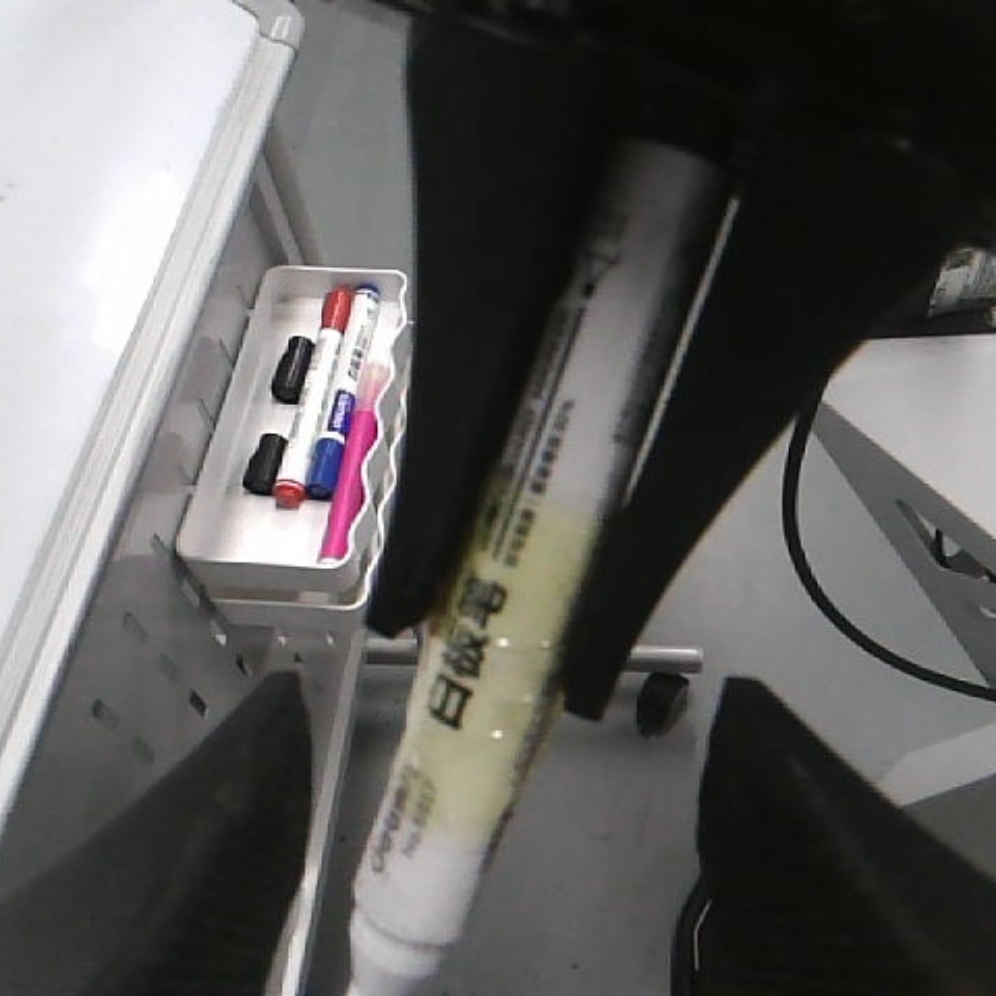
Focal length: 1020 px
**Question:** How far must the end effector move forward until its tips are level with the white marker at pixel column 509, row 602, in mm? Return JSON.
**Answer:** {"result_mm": 10}

